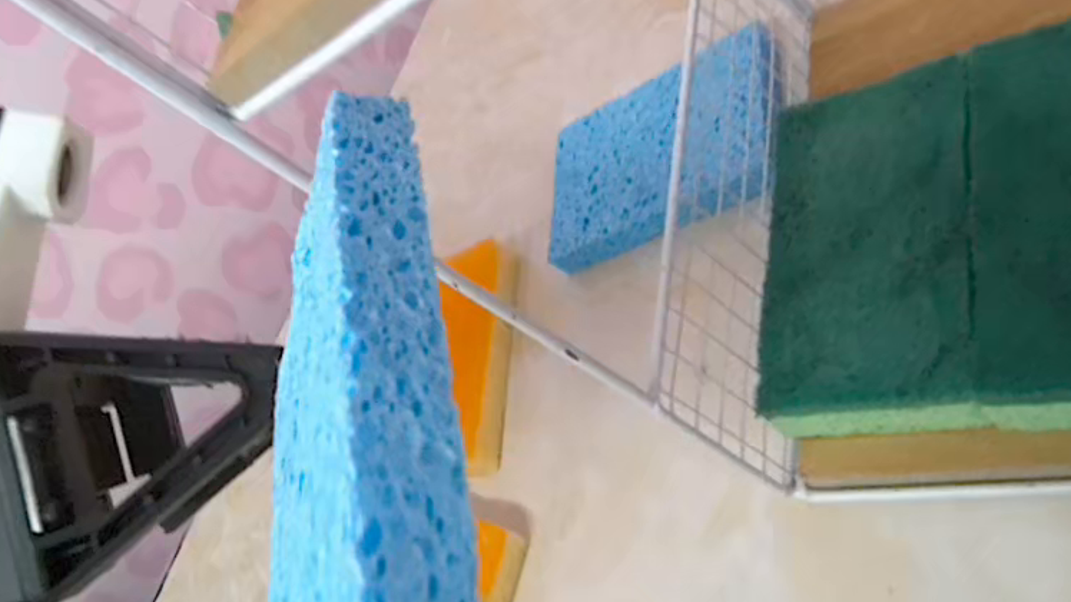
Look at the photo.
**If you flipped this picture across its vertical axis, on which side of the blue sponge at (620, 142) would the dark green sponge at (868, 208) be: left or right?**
left

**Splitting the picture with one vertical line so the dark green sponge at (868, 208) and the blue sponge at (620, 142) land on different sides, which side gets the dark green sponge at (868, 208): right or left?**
right

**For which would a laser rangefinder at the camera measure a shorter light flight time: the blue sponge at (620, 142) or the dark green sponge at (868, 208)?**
the dark green sponge

